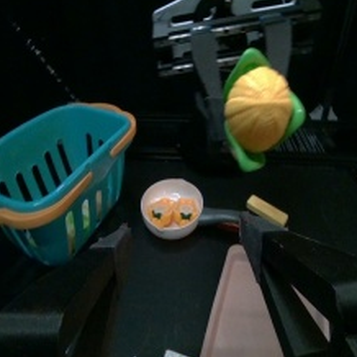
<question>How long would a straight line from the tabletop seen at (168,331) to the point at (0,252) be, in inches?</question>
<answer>12.9</answer>
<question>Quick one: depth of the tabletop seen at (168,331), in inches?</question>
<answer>13.7</answer>
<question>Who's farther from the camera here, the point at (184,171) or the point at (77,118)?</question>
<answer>point at (184,171)</answer>
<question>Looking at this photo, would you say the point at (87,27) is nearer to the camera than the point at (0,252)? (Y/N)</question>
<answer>N</answer>
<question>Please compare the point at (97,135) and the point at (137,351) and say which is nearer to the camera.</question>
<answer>point at (137,351)</answer>
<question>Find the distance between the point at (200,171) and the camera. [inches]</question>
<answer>23.7</answer>
